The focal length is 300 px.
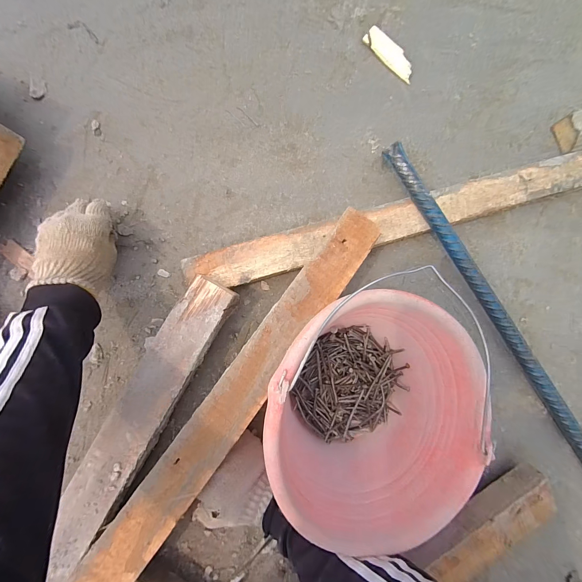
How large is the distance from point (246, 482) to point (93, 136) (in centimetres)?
55.1

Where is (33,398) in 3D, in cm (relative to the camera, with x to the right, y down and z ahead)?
(-20.8, 8.7, 23.9)

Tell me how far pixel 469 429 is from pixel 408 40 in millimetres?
617

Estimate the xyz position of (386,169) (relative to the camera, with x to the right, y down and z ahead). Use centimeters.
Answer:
(15.9, -20.1, 49.1)

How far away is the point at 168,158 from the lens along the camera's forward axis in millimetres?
467

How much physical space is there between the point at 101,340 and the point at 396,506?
435 mm

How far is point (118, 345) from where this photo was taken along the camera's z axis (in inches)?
16.93

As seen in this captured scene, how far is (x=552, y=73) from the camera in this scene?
543 millimetres

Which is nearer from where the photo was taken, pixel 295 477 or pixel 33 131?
pixel 295 477

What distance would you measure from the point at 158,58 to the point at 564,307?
79.0 centimetres

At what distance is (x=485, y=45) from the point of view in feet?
1.752

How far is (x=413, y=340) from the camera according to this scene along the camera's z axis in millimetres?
372

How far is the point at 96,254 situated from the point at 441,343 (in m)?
0.422

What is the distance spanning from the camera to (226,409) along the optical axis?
33.8 centimetres

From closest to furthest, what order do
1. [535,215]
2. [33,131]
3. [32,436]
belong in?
1. [32,436]
2. [33,131]
3. [535,215]

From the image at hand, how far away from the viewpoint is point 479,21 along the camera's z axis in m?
0.535

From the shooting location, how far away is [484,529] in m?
0.390

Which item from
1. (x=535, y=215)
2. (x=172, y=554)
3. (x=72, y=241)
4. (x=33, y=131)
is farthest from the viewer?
(x=535, y=215)

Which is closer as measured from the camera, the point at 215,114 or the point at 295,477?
the point at 295,477

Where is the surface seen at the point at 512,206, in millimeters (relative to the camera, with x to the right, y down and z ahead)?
(353, -135, 471)

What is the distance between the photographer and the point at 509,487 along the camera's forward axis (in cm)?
41.4

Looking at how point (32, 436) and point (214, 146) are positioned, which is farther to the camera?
point (214, 146)

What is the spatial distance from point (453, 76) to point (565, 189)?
0.883 feet
